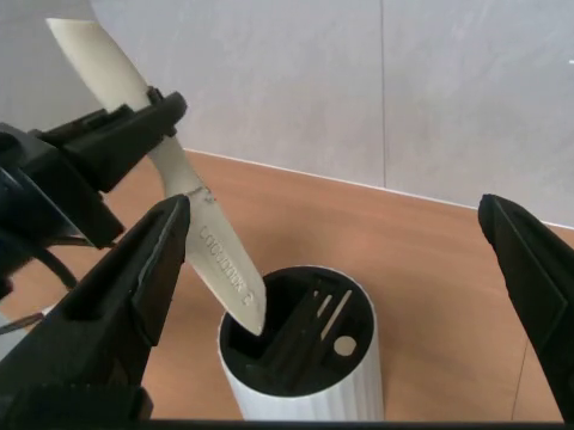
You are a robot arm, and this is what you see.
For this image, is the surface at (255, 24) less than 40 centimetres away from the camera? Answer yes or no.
no

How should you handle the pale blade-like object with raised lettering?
Keep a firm grip on it and lower it gently so it doesn't knock over the container.

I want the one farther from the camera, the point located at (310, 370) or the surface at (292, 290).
the surface at (292, 290)

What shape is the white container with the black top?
Roughly cylindrical, with a round top

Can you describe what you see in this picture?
A dark gripper holds a long pale blade-like object with its tip at a white container with a black top, on a brown surface in front of a light grey wall.

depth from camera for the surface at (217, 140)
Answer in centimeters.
107.1 centimetres

